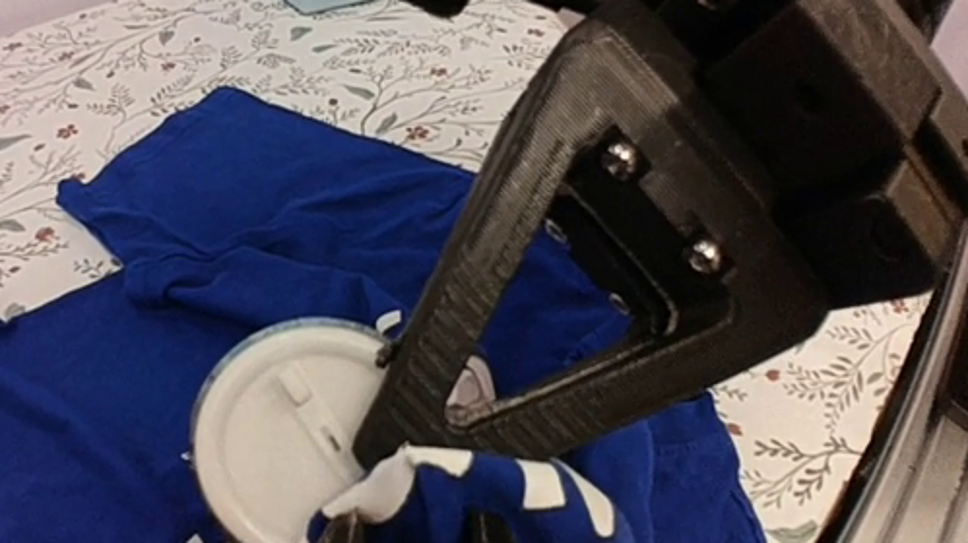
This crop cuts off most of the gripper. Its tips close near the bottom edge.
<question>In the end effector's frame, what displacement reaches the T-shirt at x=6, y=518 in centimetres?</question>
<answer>Left 15.8 centimetres, then down 10.9 centimetres, then forward 6.7 centimetres.</answer>
